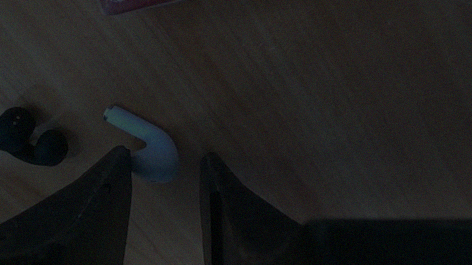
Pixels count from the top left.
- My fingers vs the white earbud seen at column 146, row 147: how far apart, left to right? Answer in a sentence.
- With respect to the gripper tips, the lateral displacement of the white earbud seen at column 146, row 147 is 0.6 cm left.
